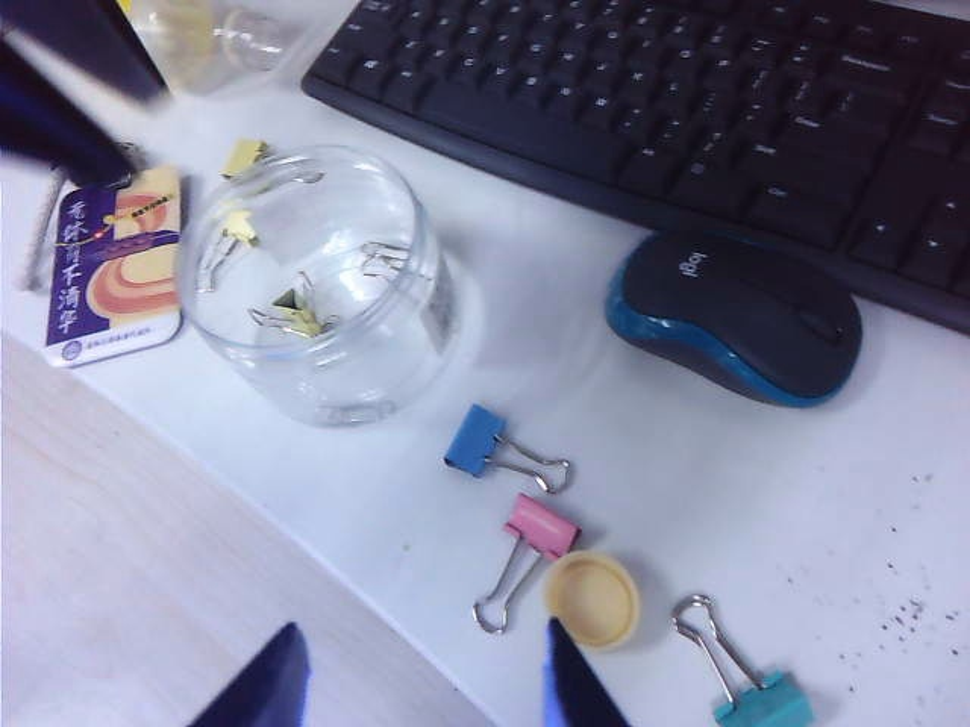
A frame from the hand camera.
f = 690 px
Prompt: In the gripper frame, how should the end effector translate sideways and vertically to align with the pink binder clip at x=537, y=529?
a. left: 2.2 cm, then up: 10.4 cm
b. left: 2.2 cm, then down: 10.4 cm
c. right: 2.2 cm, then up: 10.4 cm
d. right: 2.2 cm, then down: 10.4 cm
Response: d

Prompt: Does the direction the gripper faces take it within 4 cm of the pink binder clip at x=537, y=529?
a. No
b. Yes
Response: a

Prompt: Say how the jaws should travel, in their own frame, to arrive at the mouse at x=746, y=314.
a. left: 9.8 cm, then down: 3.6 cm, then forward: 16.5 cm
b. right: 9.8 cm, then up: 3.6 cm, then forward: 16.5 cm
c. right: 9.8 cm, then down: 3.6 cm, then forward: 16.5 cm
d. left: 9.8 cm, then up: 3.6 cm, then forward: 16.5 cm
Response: c

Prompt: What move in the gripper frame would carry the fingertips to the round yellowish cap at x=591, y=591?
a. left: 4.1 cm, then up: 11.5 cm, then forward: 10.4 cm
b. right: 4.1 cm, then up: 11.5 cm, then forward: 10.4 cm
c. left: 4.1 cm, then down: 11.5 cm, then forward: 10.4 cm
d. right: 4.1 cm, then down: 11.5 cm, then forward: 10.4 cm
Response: d

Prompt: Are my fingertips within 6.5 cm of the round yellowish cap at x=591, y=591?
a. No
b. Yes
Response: a

